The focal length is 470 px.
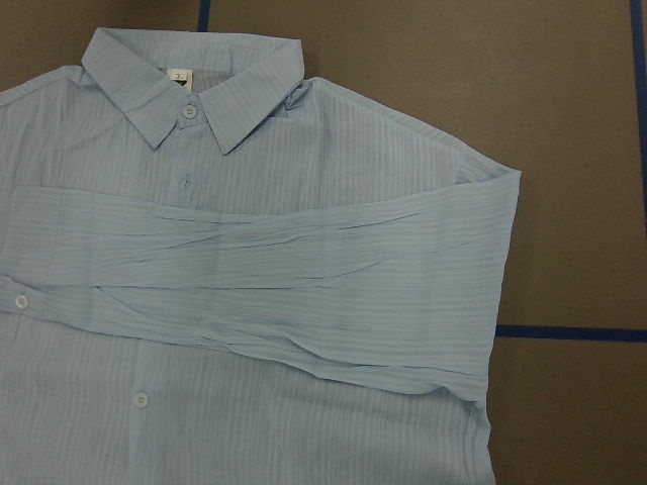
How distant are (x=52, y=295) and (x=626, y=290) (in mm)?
484

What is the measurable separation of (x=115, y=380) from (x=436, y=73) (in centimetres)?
38.6

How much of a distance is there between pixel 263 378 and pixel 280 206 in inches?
5.74

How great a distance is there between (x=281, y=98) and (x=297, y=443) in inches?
11.52

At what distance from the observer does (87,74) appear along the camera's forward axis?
44.5cm

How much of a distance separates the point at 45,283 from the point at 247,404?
0.21m

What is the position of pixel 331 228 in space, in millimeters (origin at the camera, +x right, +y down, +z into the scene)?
(5, -11, 403)

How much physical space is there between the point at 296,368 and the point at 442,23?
1.102ft

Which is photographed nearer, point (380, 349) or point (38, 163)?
point (380, 349)

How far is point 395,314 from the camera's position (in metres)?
0.38

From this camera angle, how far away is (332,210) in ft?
1.33

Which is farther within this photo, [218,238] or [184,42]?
[184,42]

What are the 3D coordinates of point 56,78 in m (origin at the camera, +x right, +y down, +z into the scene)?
(-0.260, -0.158, 0.451)

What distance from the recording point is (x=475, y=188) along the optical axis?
397 mm

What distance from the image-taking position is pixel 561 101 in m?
0.41

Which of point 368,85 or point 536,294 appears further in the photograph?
point 368,85

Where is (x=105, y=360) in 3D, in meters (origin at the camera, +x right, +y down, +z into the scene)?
(-0.185, 0.101, 0.395)

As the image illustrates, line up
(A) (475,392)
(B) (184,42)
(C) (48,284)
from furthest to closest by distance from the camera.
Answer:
(B) (184,42) > (C) (48,284) > (A) (475,392)

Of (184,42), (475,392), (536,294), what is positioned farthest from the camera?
(184,42)

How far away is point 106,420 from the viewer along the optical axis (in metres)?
0.39

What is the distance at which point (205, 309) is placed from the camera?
397 millimetres

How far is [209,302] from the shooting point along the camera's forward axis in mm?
398

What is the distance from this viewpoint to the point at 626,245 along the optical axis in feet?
1.26
